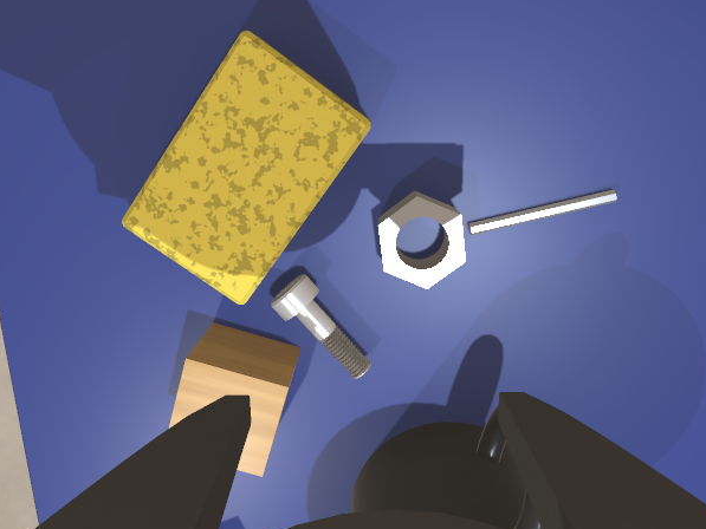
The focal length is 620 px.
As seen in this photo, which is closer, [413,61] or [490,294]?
[413,61]

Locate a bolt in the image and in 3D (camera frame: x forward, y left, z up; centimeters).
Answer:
(318, 324), at (25.0, 1.4, -2.4)

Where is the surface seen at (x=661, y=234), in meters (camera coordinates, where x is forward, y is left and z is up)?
(0.250, -0.126, 0.012)

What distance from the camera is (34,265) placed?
26.3 cm

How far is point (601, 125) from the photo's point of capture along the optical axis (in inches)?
9.47

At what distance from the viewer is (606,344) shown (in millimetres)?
262

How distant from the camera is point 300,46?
9.34 inches

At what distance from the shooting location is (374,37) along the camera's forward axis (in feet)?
0.772

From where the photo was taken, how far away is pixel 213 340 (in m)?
0.249

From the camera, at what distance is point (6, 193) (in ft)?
0.839

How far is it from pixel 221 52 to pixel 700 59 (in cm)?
18.3

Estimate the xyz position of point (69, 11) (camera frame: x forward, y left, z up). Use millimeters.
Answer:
(237, 109, 98)

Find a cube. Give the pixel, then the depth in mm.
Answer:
[239, 373], 229 mm

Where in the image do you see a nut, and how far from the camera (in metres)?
(429, 265), 0.244 metres

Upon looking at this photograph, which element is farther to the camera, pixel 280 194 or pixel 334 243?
pixel 334 243

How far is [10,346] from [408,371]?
17.6cm

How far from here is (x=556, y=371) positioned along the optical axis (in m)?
0.266

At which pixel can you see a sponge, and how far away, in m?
[245,168], 0.224 m

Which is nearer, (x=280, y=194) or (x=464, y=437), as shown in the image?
(x=280, y=194)

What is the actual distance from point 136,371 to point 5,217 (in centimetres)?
8.5

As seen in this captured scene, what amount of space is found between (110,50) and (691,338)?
0.265 metres
